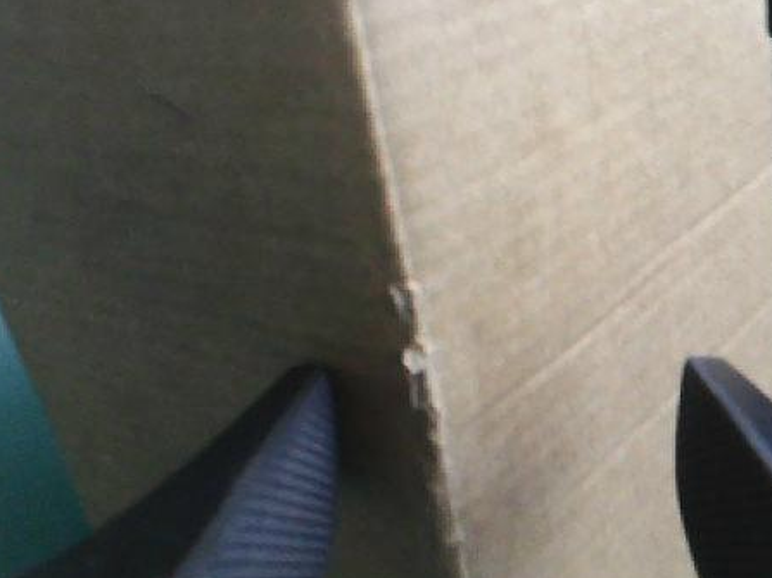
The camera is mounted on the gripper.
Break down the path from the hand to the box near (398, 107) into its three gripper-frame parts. left: 1.4 cm, then up: 4.6 cm, then back: 0.1 cm
